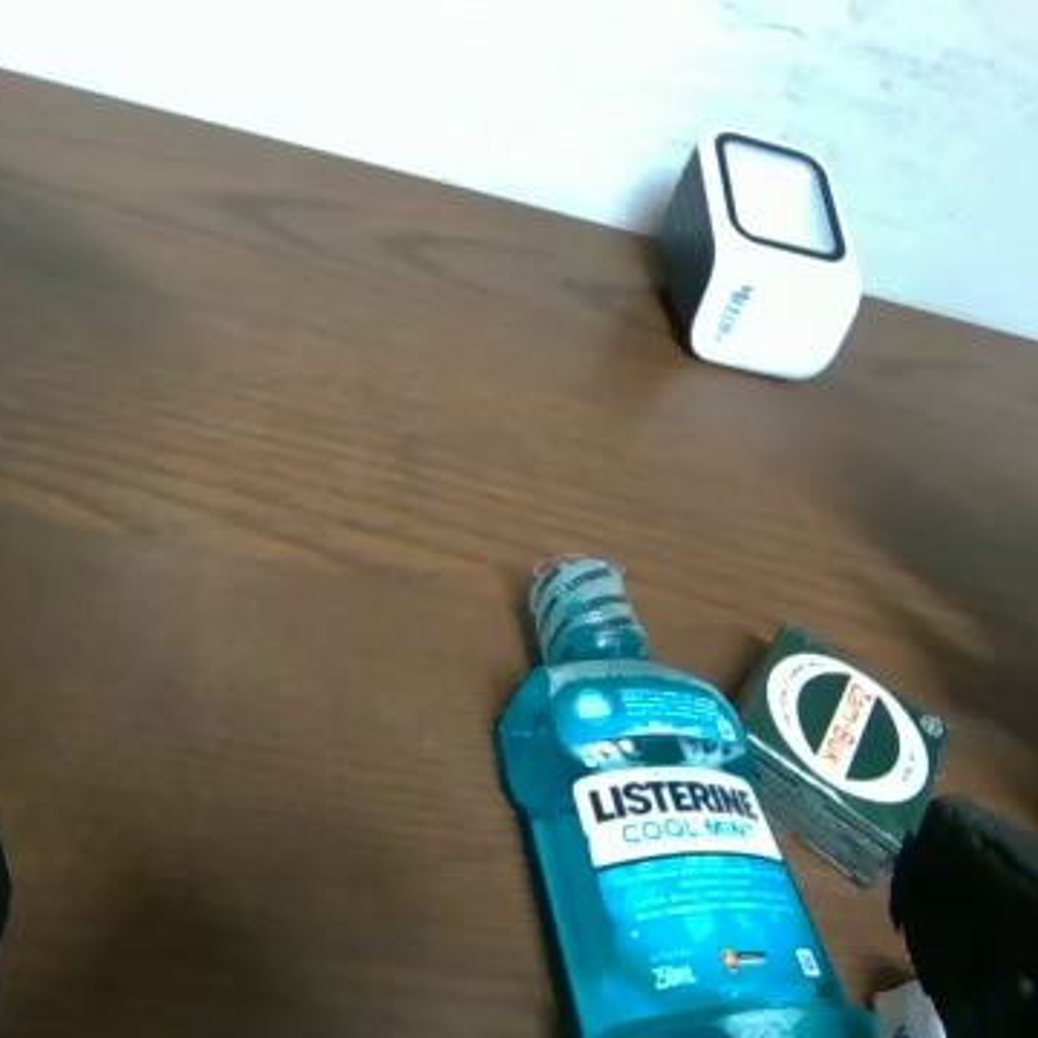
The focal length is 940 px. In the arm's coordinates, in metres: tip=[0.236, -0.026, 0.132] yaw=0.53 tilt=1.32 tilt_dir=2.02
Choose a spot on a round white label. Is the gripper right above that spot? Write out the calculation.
Round white label: pixel (840, 756)
Spot straight below the gripper: below the image
Error right in the image ≈ 0.164 m
Error up in the image ≈ 0.121 m
Image right, in the arm's axes = (cos(yaw), sin(yaw)) = (cos(0.53), sin(0.53)) = (0.863, 0.506)
Image up, in the arm's axes = (-sin(yaw), cos(yaw)) = (-0.506, 0.863)
Move = error right × image right + error up × image up = 0.164 × (0.863, 0.506) + 0.121 × (-0.506, 0.863) = (0.080, 0.187) m
Goal = tip + move = (0.236, -0.026) + (0.080, 0.187) = (0.316, 0.161) m
Distance to move = √(0.080² + 0.187²) = 0.203 m
Lined up (within 0.02 m)? 0.203 ≥ 0.02, so no
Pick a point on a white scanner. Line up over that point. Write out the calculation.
White scanner: pixel (759, 255)
Spot straight below the gripper: below the image
Error right in the image ≈ 0.186 m
Error up in the image ≈ 0.393 m
Image right, in the arm's axes = (cos(yaw), sin(yaw)) = (cos(0.53), sin(0.53)) = (0.863, 0.506)
Image up, in the arm's axes = (-sin(yaw), cos(yaw)) = (-0.506, 0.863)
Move = error right × image right + error up × image up = 0.186 × (0.863, 0.506) + 0.393 × (-0.506, 0.863) = (-0.038, 0.433) m
Goal = tip + move = (0.236, -0.026) + (-0.038, 0.433) = (0.198, 0.407) m
Distance to move = √((-0.038)² + 0.433²) = 0.435 m
Already lined up (within 0.02 m)? 0.435 ≥ 0.02, so no
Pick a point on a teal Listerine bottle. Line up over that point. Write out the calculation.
Teal Listerine bottle: pixel (658, 837)
Spot straight below the gripper: below the image
Error right in the image ≈ 0.090 m
Error up in the image ≈ 0.076 m
Image right, in the arm's axes = (cos(yaw), sin(yaw)) = (cos(0.53), sin(0.53)) = (0.863, 0.506)
Image up, in the arm's axes = (-sin(yaw), cos(yaw)) = (-0.506, 0.863)
Move = error right × image right + error up × image up = 0.090 × (0.863, 0.506) + 0.076 × (-0.506, 0.863) = (0.039, 0.111) m
Goal = tip + move = (0.236, -0.026) + (0.039, 0.111) = (0.275, 0.085) m
Distance to move = √(0.039² + 0.111²) = 0.118 m
Already lined up (within 0.02 m)? 0.118 ≥ 0.02, so no
